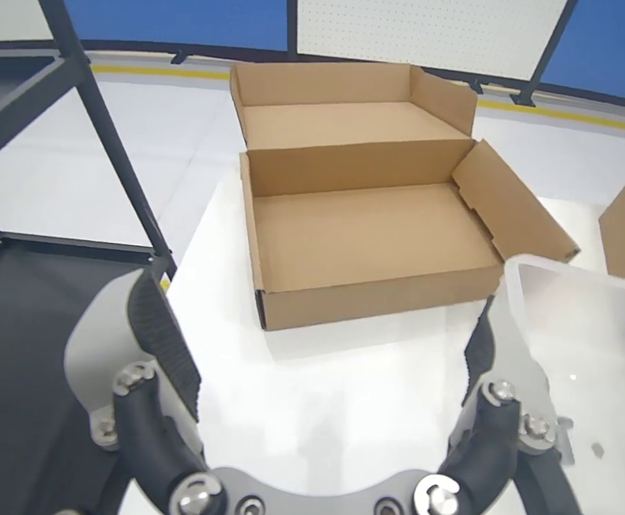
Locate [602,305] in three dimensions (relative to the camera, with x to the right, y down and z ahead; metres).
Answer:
(0.258, 0.042, 0.288)

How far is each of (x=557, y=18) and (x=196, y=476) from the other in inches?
92.48

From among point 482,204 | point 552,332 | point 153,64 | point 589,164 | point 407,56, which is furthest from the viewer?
point 153,64

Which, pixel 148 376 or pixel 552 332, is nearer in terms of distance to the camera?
pixel 148 376

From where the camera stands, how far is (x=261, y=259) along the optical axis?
1.224ft

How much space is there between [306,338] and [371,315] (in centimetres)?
7.1

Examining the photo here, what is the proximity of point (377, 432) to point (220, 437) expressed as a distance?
0.424ft

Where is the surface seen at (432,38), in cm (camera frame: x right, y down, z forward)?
(60.9, -111.7, 174.3)

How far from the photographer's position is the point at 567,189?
1.462 metres

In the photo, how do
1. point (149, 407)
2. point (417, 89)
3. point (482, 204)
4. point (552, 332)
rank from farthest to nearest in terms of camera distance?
point (417, 89) > point (482, 204) > point (552, 332) > point (149, 407)

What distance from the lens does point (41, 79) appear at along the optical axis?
32.2 cm

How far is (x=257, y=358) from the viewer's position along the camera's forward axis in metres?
0.301

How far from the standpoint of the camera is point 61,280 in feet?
1.854

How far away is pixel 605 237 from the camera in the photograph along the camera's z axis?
0.432m

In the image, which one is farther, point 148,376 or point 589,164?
point 589,164

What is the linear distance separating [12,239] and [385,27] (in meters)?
1.840

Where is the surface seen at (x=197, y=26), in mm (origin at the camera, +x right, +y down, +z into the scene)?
(-646, -1296, 1885)

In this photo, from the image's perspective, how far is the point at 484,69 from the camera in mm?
1828

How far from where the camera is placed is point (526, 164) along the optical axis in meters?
1.564

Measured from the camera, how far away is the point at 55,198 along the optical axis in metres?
1.272

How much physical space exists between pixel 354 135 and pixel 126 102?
1.822 metres

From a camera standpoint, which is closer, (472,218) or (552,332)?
(552,332)

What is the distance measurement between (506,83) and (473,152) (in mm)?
1865
